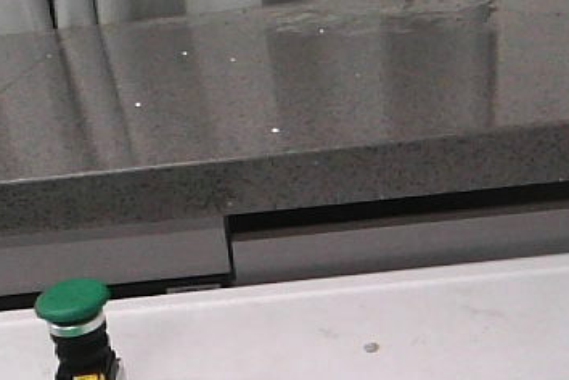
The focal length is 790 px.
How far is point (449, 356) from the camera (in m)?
0.46
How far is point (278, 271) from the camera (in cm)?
56.7
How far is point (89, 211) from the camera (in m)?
0.53
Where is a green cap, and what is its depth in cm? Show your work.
Position in the image: (69, 301)
Edges: (36, 301), (105, 301)
Size in pixels = 105 - 36 = 69 px
True size: about 3.6 cm
Distance = focal length * true size / size in pixels = 790 * 3.6 / 69 = 41.2 cm
